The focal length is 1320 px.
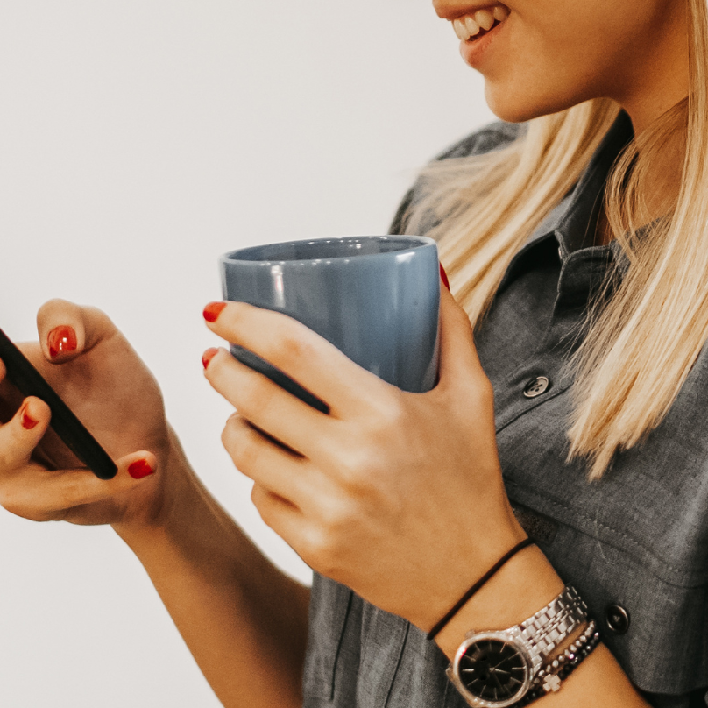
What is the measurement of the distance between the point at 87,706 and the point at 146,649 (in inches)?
3.6

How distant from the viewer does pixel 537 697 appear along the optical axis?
0.61 m

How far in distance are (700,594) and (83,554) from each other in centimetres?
108

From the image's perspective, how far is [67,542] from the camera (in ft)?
5.20

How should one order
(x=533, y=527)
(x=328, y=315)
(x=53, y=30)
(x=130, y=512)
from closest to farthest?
(x=328, y=315) → (x=533, y=527) → (x=130, y=512) → (x=53, y=30)

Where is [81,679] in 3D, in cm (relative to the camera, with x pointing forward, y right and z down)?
(162, -32, 38)

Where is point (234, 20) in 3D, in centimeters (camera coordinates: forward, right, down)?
(154, -14, -39)

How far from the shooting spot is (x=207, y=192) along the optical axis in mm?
1567

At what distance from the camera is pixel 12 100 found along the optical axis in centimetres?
149

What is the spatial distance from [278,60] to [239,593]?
0.80 metres

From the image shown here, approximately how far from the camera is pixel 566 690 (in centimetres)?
61

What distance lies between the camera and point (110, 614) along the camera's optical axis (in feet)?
5.30

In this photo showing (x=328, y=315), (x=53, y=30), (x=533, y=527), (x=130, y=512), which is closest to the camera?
(x=328, y=315)

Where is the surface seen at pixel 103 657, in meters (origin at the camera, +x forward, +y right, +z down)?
(1.62, -0.29, 0.36)

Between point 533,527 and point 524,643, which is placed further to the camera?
point 533,527

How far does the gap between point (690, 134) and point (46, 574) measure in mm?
1102

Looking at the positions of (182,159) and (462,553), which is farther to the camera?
(182,159)

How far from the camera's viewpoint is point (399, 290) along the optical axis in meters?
0.59

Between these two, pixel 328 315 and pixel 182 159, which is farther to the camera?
pixel 182 159

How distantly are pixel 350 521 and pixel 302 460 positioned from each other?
4cm

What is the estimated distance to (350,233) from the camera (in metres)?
1.68

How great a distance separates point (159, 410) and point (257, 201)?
725 mm

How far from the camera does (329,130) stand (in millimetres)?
1592
